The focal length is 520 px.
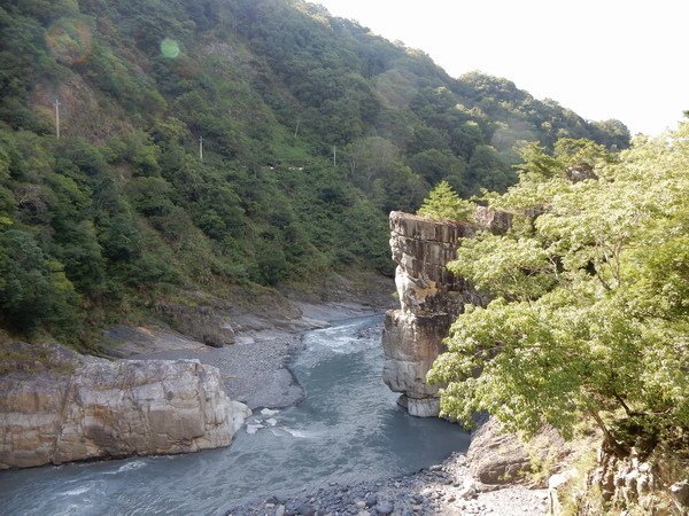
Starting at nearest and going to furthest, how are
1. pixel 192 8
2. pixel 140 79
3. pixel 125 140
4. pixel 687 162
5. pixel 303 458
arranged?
pixel 687 162, pixel 303 458, pixel 125 140, pixel 140 79, pixel 192 8

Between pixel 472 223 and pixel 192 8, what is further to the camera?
pixel 192 8

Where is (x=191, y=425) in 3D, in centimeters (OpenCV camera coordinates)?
(-578, 634, 1964)

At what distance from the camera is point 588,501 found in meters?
10.8

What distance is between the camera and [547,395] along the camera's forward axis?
30.5 feet

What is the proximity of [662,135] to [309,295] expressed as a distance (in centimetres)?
3853

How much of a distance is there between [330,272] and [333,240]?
563 centimetres

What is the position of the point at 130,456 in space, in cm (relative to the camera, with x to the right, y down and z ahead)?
(-794, 739, 1931)

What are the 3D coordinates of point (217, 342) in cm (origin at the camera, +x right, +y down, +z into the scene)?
(-847, 563, 3475)

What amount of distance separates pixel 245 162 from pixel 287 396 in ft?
123

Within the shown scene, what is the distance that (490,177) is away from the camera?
73.7 m

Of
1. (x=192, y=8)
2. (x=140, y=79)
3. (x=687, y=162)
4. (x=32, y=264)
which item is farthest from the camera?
(x=192, y=8)

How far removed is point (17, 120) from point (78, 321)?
19696 millimetres

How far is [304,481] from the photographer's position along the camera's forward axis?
17859mm

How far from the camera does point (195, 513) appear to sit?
15.9 meters

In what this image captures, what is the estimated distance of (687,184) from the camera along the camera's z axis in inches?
373

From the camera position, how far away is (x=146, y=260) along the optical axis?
115 feet

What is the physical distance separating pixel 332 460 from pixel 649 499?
12.0 metres

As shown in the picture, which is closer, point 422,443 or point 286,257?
point 422,443

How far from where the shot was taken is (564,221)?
11680 mm

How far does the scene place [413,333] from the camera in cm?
2398

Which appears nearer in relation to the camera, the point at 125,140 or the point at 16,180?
the point at 16,180

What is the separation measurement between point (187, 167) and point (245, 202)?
24.2 ft
